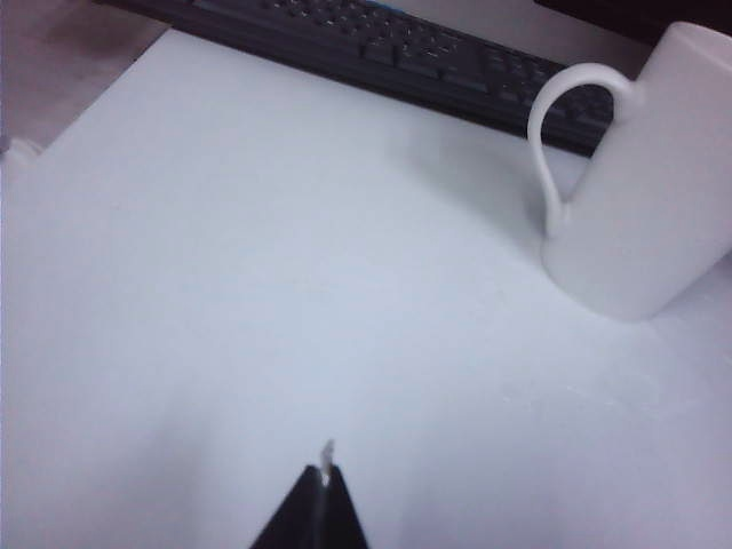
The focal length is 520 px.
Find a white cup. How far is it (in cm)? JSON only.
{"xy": [652, 183], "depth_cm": 22.4}
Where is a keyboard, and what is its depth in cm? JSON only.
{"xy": [378, 52], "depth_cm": 36.6}
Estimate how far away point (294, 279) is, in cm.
22.2
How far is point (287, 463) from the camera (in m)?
0.164
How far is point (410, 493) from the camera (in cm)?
16.9
